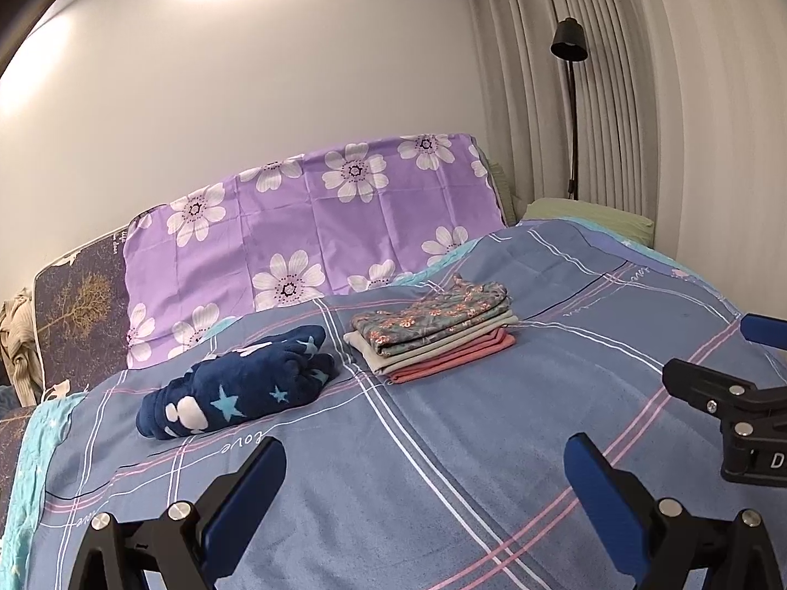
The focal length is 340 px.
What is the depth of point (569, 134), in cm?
108.8
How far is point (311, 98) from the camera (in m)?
0.99
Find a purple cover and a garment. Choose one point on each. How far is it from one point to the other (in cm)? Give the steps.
Purple cover: at (338, 221), depth ≈ 105.9 cm
Garment: at (439, 315), depth ≈ 53.9 cm
Gap in the image plane ≈ 48.3 cm
Depth gap = 105.9 - 53.9 = 52.0 cm
Total distance = √(gap in the image plane² + depth gap²) = √(48.3² + 52.0²) = 71.0 cm
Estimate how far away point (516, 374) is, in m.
0.49
